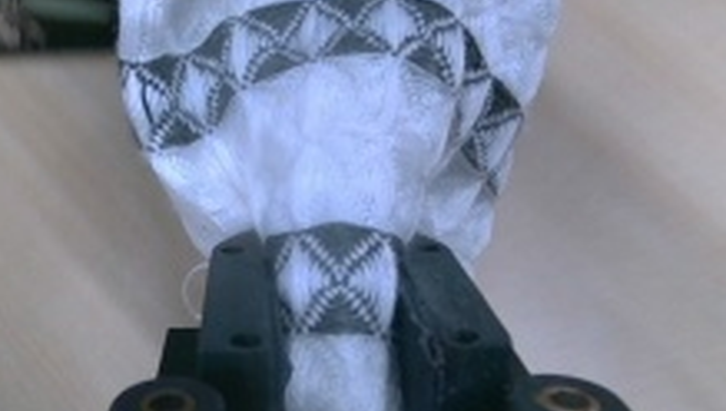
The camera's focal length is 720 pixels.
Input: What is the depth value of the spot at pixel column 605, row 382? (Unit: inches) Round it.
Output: 6 inches
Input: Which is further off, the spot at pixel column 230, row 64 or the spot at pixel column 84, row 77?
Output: the spot at pixel column 84, row 77
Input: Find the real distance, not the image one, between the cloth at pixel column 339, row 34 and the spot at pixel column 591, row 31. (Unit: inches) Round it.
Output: 5 inches
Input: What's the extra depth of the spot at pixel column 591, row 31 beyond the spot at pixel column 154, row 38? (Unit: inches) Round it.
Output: 4 inches
